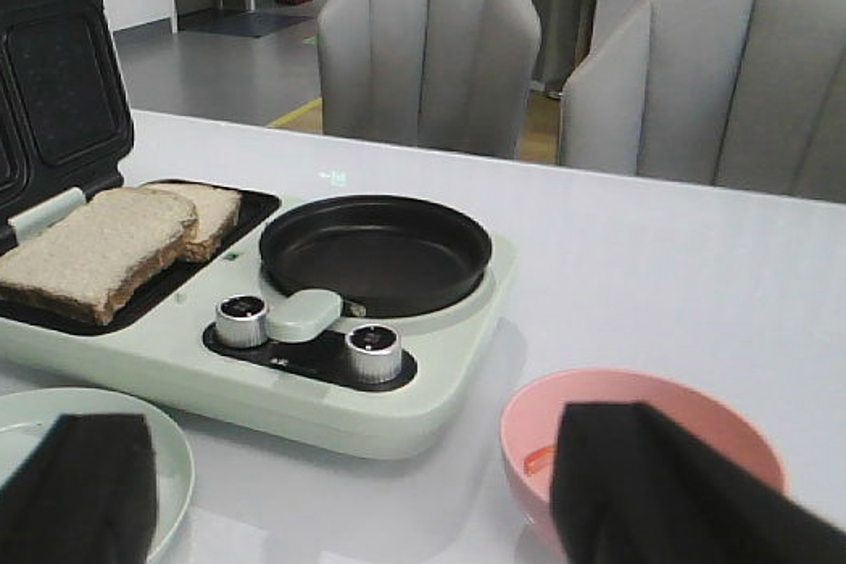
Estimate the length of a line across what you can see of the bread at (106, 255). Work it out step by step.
True size ~ 13.4 cm
Edge pixels: (29, 306), (190, 202)
Apparent size = sqrt((190 - 29)**2 + (306 - 202)**2) = 192 px
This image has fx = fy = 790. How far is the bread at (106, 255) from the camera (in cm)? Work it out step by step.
Distance = focal length * true size / apparent size = 790 * 13.4 / 192 = 55.1 cm
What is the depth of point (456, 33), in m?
1.787
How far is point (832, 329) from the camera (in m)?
0.602
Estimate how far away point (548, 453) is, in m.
0.439
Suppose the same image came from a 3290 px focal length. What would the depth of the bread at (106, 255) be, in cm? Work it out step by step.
Distance = focal length * true size / apparent size = 3290 * 13.4 / 192 = 229.6 cm
